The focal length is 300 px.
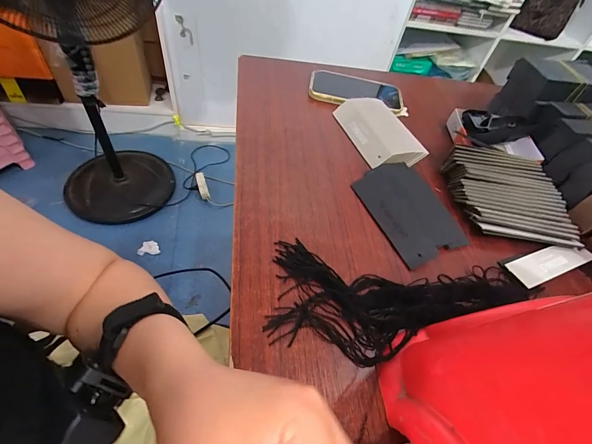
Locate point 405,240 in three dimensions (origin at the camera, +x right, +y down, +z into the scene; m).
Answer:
(0.118, 0.020, 0.328)

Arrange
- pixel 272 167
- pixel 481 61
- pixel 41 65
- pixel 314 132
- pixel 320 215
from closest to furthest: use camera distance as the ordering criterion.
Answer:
1. pixel 320 215
2. pixel 272 167
3. pixel 314 132
4. pixel 41 65
5. pixel 481 61

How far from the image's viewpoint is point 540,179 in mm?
391

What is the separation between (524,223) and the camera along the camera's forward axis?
360 mm

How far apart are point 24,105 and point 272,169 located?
5.196 feet

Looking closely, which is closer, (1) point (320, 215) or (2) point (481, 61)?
(1) point (320, 215)

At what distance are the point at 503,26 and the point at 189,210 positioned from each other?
4.742ft

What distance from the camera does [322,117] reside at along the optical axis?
1.531 ft

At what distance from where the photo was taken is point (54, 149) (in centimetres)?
139.4

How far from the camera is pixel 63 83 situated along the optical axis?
4.313 feet

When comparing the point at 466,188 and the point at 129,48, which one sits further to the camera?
the point at 129,48

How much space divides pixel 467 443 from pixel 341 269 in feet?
0.528

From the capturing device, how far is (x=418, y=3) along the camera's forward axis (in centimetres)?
111.1

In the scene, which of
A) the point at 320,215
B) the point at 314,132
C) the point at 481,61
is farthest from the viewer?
the point at 481,61

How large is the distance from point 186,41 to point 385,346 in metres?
1.411

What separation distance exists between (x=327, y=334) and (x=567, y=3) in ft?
5.552

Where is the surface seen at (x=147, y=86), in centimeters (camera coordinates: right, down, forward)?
(-70.2, -63.9, 143.7)

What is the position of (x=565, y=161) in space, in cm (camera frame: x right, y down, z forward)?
(36.1, -8.1, 40.8)

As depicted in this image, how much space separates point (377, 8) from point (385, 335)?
109.3cm

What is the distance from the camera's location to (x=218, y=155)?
1531mm

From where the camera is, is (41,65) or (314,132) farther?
(41,65)

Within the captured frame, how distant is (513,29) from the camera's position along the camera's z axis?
121.5 cm

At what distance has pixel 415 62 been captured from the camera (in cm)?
133.7
